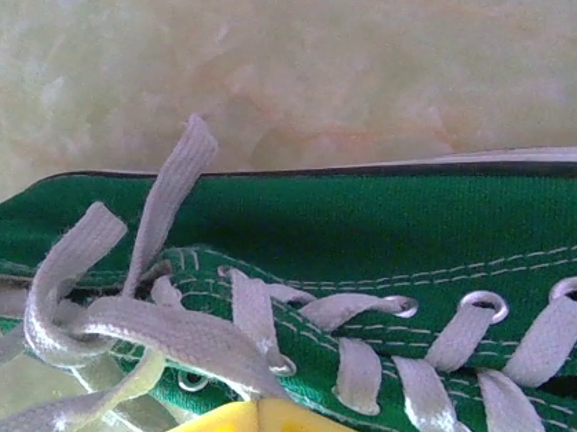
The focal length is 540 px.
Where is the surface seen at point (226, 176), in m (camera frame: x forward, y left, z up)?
(0.143, 0.017, 0.010)

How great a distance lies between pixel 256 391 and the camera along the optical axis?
0.092 meters

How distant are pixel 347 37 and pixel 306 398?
11.3 centimetres

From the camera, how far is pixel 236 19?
18.7 centimetres

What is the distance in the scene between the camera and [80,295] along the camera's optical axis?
5.23 inches

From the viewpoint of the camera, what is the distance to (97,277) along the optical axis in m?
0.134

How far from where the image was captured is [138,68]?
0.664 feet

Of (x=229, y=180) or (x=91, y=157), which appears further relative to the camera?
(x=91, y=157)

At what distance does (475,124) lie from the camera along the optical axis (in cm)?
14.9

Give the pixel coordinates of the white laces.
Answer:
(178, 333)

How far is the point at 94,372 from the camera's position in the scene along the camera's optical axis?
0.414 feet

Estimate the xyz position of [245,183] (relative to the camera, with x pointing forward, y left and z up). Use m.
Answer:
(0.139, 0.011, 0.008)

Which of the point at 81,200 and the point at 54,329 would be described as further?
the point at 81,200

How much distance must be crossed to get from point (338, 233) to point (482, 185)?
3.4 centimetres

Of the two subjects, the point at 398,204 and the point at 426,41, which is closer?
the point at 398,204

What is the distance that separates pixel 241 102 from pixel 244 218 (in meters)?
0.058

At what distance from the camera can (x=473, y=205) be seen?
4.66 inches

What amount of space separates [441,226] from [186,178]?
2.56 inches
